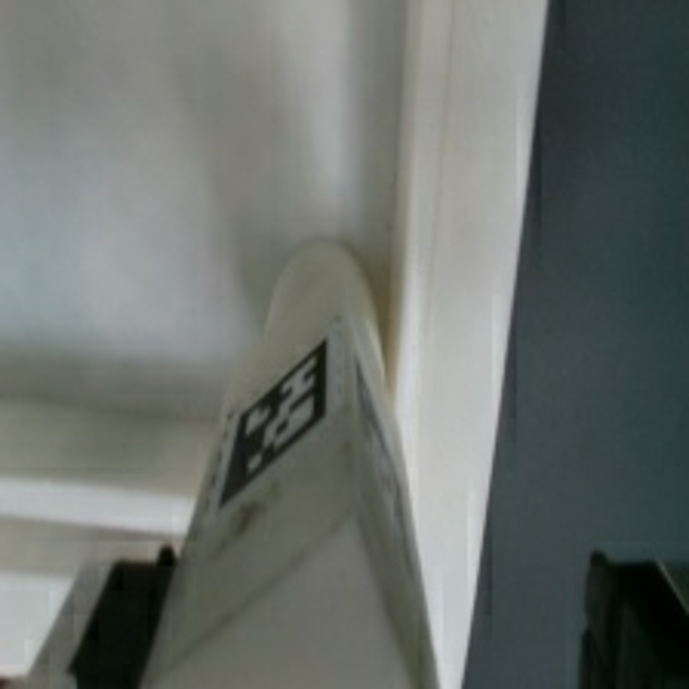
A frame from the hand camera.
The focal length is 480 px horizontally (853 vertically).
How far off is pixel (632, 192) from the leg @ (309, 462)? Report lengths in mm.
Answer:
roughly 122 mm
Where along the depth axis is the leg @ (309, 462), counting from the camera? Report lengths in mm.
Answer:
roughly 70 mm
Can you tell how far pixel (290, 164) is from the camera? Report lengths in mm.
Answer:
roughly 137 mm
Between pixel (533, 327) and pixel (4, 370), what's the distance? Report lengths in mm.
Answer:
roughly 161 mm
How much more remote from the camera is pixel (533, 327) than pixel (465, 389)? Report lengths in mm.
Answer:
roughly 28 mm
